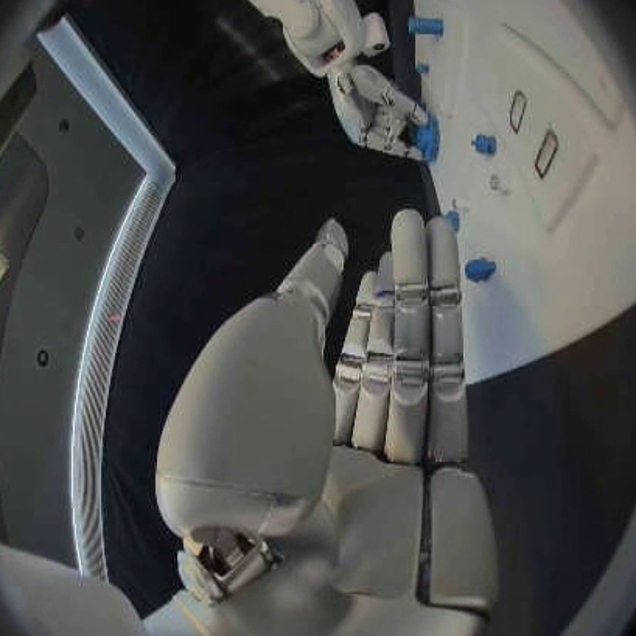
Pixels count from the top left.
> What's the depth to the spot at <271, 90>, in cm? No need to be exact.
94 centimetres
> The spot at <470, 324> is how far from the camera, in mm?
217 millimetres
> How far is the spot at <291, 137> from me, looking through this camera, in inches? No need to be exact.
42 inches
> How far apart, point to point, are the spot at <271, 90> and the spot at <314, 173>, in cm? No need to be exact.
56 centimetres
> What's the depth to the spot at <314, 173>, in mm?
932 millimetres
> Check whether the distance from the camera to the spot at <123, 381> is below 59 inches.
yes
